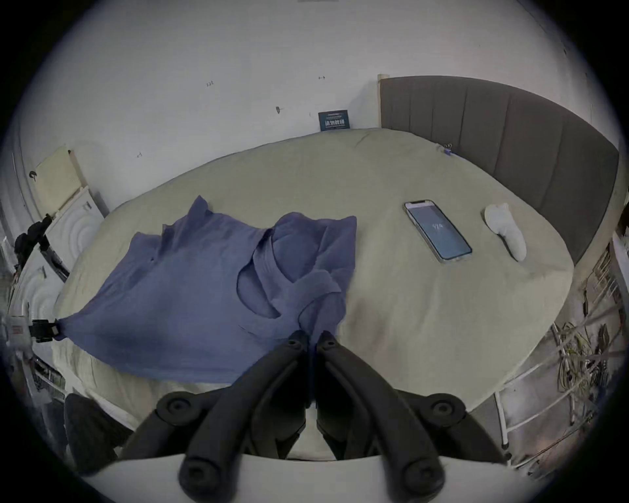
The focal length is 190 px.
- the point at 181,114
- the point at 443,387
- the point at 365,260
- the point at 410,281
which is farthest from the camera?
the point at 181,114

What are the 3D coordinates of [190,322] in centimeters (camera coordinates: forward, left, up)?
(19.4, 15.9, -9.0)

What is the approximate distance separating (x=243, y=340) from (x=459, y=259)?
0.310 meters

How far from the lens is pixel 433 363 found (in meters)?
0.149

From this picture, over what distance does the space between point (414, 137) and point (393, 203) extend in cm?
49.4

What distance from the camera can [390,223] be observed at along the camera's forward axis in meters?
0.296

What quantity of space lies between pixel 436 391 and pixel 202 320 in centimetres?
27.9

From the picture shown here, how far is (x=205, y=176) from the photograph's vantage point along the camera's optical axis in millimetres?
667

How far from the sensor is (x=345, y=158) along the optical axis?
514mm

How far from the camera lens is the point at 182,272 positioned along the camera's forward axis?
0.249 metres

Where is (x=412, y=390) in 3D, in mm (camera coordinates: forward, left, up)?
(135, -97, -138)

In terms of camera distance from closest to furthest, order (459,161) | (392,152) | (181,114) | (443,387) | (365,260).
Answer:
(443,387) < (365,260) < (459,161) < (392,152) < (181,114)

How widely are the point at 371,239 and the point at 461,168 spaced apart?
1.309ft

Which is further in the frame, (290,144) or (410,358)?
(290,144)

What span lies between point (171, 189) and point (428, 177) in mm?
1017

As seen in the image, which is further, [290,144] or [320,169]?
[290,144]

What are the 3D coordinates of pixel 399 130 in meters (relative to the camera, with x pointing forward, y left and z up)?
(0.712, -0.407, 0.585)

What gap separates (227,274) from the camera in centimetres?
23.6

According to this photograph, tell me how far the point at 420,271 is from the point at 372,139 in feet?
2.081

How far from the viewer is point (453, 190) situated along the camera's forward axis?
33.0 centimetres

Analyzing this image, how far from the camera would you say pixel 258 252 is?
0.790 feet

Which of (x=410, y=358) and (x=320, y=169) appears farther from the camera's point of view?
(x=320, y=169)

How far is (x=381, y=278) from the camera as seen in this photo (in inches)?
9.05
